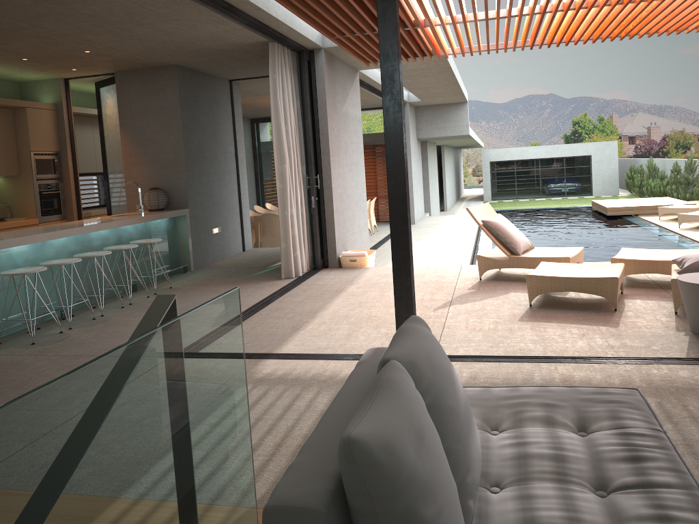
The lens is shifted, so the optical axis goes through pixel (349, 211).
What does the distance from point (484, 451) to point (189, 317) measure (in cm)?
107

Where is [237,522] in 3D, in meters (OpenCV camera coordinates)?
(-0.36, 1.00, 1.93)

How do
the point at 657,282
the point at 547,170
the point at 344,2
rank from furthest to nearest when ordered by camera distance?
the point at 547,170 → the point at 657,282 → the point at 344,2

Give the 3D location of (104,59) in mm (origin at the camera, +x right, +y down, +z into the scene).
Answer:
(-3203, -1981, 7873)

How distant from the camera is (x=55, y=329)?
18.8 ft

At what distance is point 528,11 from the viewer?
6.19 m

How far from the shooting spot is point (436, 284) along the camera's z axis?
6.72 m

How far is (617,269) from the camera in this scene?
5530 millimetres

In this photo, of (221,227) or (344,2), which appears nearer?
(344,2)

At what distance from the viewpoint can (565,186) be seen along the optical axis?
31.7m

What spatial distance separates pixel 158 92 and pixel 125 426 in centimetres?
789

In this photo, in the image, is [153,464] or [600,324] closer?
[153,464]

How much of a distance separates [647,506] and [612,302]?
3833 mm

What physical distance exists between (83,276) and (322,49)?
410cm

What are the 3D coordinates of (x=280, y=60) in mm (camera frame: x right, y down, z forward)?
(-863, -1882, 7513)

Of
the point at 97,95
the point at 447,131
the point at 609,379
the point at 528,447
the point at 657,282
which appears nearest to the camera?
the point at 528,447

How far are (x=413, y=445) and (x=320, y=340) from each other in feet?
12.2

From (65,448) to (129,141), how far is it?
26.9 ft

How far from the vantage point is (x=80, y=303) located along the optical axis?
6612mm

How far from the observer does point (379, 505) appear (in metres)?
1.08

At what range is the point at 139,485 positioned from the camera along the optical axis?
1.43 m

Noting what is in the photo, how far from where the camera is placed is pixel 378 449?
1.09 meters

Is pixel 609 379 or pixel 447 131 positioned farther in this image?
pixel 447 131
